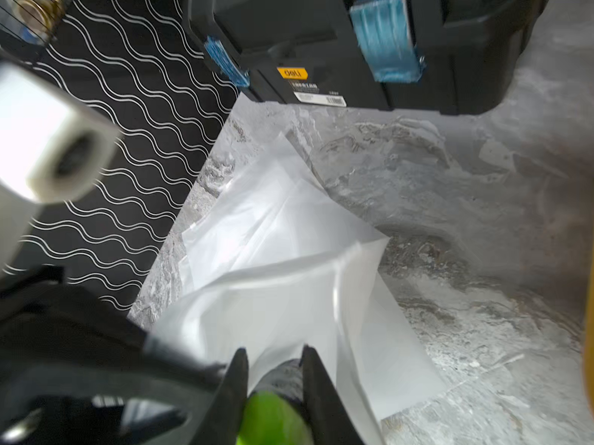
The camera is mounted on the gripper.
**depth of the surface at (522, 363)**
19.2 cm

**i need the depth for the surface at (67, 296)**
9.5 cm

**Find the distance between the surface at (303, 190) and the camera.**
34.7 cm

